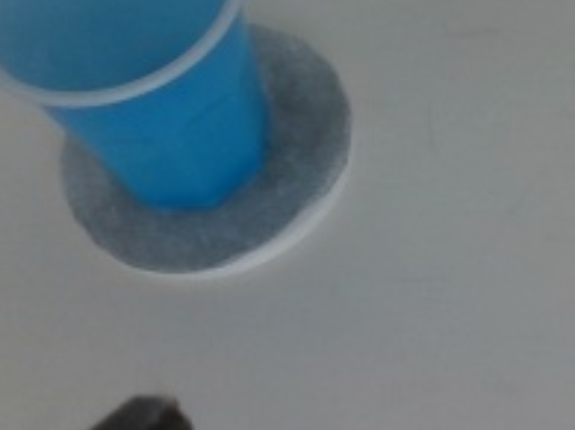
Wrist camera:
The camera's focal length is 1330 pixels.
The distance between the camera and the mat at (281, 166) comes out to 0.409 m.
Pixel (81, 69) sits 0.368 m from the camera.
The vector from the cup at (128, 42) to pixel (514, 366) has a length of 0.138 m.
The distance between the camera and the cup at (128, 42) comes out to 0.376 m.
